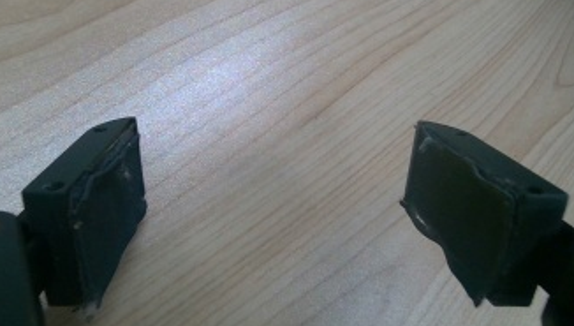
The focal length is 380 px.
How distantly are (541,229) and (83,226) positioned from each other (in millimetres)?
80

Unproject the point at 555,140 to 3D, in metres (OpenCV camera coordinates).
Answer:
(0.120, -0.011, 0.183)

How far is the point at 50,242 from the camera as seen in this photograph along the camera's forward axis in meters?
0.062

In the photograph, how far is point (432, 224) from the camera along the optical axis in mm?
94

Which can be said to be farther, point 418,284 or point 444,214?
point 418,284

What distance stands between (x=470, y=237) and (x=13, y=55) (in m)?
0.122

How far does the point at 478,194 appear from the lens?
0.079m

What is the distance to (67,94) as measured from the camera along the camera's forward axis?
0.100m

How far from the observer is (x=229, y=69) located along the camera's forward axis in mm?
124

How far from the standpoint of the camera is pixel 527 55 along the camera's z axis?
7.70 inches

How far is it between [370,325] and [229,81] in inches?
3.39

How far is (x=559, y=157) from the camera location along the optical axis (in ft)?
0.590

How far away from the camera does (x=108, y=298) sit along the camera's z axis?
0.090 metres

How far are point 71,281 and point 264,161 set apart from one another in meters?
0.066

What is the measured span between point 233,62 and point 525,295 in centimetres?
9.9

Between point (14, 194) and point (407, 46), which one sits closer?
point (14, 194)

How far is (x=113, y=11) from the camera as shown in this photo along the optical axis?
0.113 metres

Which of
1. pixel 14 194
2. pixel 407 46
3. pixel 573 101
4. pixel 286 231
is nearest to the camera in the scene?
pixel 14 194

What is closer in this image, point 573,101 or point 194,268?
point 194,268

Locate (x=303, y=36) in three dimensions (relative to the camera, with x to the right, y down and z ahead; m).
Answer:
(0.006, -0.047, 0.141)

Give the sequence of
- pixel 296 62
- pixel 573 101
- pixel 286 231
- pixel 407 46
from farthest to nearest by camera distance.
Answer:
1. pixel 573 101
2. pixel 407 46
3. pixel 296 62
4. pixel 286 231

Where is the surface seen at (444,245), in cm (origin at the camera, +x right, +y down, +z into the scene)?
(3.6, 1.9, 9.1)
